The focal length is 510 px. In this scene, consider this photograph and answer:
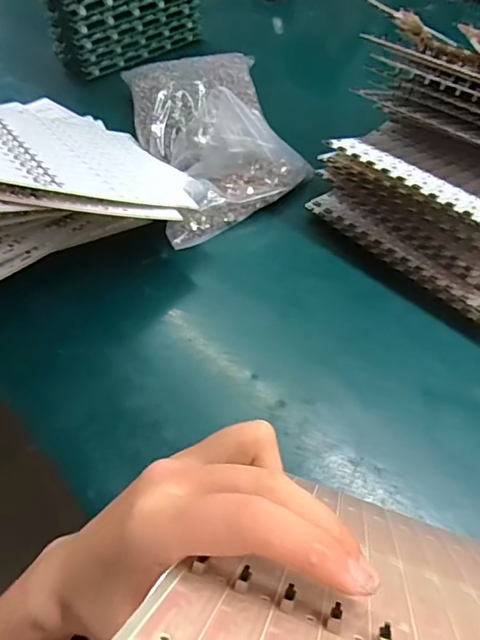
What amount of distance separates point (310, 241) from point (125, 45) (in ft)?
1.692

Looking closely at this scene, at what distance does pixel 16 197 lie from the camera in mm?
444

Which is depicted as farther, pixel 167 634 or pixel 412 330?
pixel 412 330

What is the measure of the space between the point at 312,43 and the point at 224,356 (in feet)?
3.071

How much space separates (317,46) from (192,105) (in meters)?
0.638

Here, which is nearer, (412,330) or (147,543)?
(147,543)

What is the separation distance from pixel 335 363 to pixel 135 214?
0.793 feet

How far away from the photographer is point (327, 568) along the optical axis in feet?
0.550

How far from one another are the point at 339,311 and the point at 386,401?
0.108 m

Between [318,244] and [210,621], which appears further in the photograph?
[318,244]

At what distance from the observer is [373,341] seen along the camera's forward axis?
0.487 metres

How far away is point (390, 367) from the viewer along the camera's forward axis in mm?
467

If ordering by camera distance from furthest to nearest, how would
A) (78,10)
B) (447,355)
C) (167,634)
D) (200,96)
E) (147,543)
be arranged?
1. (78,10)
2. (200,96)
3. (447,355)
4. (147,543)
5. (167,634)

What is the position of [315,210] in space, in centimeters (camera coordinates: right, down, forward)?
(8.6, -12.5, 58.1)

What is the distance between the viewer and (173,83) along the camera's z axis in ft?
2.236

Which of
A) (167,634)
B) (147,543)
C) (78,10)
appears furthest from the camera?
(78,10)

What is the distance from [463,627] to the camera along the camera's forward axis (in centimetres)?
20.5

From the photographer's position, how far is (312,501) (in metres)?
0.194

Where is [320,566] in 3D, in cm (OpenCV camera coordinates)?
(2.6, 8.1, 16.8)

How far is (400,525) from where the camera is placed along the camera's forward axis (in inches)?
13.31

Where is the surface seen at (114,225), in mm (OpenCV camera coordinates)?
(-148, -111, 604)

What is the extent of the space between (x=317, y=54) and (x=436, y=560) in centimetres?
114.0

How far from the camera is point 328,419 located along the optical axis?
1.447 ft
